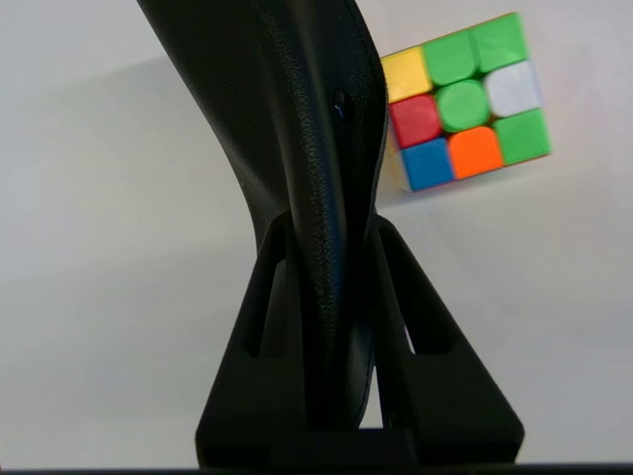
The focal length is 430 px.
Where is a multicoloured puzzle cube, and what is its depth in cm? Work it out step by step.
Location: (469, 129)
Opposite edges: (439, 37), (477, 174)
Span in pixels = √((477 - 439)² + (174 - 37)²) = 142 px
Physical span ≈ 5.4 cm
Distance from the camera = focal length · physical span / span in pixels = 430 · 5.4 / 142 = 16.4 cm
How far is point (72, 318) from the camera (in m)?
0.27
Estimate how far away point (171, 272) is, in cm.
25.4
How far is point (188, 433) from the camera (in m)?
0.27
